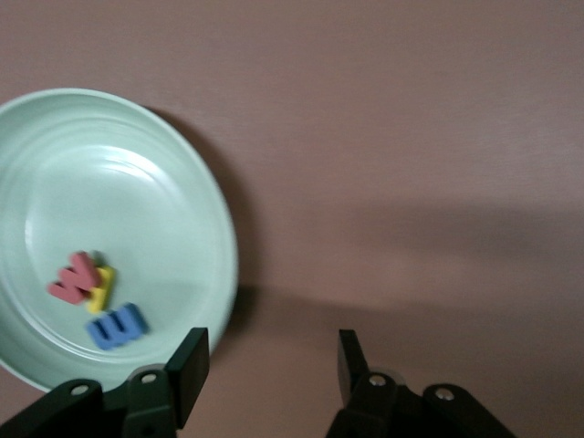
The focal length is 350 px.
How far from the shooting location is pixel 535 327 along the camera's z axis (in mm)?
220

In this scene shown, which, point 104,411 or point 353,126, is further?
point 353,126

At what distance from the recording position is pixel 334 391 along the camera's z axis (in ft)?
0.790

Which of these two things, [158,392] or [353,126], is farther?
[353,126]

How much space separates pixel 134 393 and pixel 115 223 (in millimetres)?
160

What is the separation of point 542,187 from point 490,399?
0.458 feet

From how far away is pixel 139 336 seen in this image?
240 mm

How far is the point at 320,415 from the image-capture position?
24.4cm

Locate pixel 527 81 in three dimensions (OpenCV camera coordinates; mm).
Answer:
(134, -81, 201)

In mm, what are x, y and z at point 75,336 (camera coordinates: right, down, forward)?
(-158, 82, 252)

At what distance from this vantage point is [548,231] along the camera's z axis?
0.693ft

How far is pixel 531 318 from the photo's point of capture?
220 millimetres

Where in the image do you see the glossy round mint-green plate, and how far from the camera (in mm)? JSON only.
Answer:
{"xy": [137, 183], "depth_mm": 232}

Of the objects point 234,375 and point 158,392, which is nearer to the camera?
point 158,392

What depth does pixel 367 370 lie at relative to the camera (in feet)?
0.398

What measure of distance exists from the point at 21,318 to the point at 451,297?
296 mm

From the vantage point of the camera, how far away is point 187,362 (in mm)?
129

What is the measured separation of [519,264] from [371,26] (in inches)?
6.66
